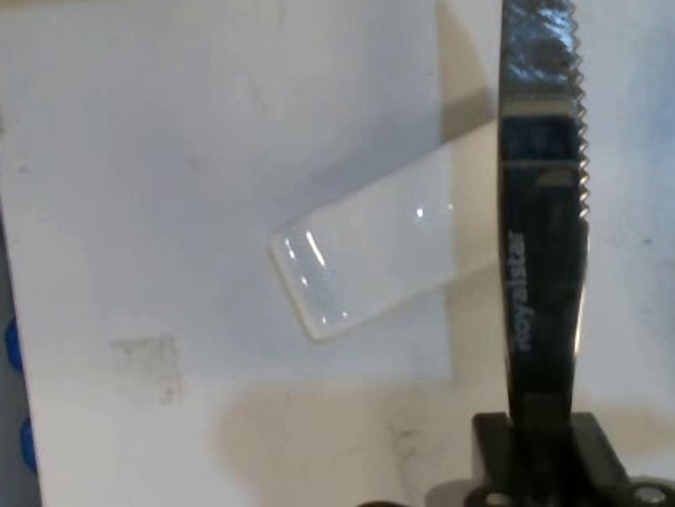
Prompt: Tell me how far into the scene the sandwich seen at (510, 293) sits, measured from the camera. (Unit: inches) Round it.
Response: I can't tell, because I don't see any sandwich.

Prompt: Estimate depth: the surface at (431, 301). (Unit: inches) Round it.
Response: Looks like 10 inches.

Prompt: Looking at this photo, what's the depth of the serrated steel table knife seen at (542, 224) in inches? Round it.
Response: 7 inches.

Prompt: Depth reading at the surface at (456, 353) in inches? Round it.
Response: 10 inches from the camera.

